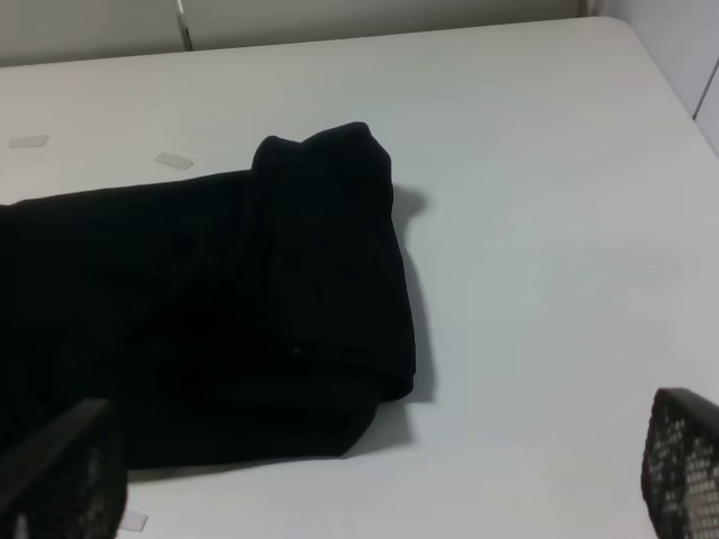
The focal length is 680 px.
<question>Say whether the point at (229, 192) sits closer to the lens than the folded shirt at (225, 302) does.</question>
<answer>nope</answer>
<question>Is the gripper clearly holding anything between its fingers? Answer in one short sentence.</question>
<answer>No, nothing is clearly held between the gripper's fingers.</answer>
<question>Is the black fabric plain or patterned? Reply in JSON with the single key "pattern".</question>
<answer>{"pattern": "plain"}</answer>
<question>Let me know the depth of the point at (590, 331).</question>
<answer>about 445 mm</answer>
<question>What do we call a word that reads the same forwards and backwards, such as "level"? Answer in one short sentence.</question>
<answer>A word that reads the same in both directions is called a palindrome.</answer>
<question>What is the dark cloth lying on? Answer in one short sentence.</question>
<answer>The dark cloth is lying on a white table-like surface.</answer>
